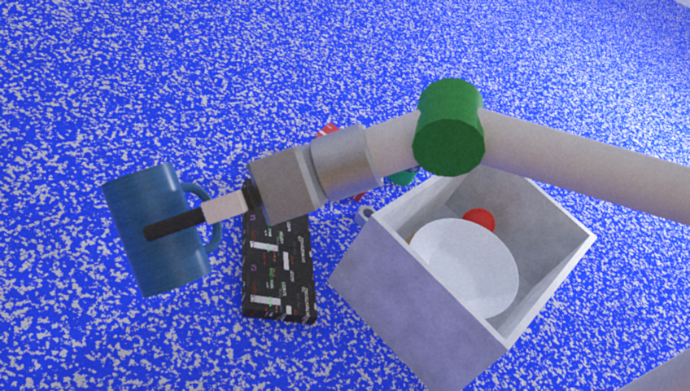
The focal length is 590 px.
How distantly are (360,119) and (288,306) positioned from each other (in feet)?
1.832

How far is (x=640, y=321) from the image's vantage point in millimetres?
1231

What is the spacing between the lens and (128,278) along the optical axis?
0.821 metres

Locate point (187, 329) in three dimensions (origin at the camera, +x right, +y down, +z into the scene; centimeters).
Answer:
(-21.4, 18.2, 80.7)

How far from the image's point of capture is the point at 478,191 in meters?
1.160

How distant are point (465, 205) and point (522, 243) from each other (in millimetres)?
134

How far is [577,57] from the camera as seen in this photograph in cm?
210.8

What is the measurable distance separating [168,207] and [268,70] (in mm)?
813

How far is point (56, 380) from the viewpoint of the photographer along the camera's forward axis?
2.285ft

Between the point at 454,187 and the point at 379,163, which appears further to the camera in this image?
the point at 454,187

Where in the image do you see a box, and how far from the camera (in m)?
(277, 269), 0.909 m

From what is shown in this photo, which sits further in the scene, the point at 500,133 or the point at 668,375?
the point at 668,375

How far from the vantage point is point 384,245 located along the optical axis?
0.856 meters

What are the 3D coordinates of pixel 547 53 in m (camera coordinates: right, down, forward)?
(0.686, -0.482, 2.016)

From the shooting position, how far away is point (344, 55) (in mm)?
1459

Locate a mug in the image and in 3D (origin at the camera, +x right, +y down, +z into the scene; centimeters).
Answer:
(151, 206), at (-16.8, 1.0, 51.7)

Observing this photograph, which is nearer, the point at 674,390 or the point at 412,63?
the point at 674,390

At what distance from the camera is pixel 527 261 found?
3.764 feet

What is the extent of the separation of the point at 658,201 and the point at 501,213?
0.681 metres

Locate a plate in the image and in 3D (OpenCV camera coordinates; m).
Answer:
(470, 263), at (0.211, 0.114, 0.996)
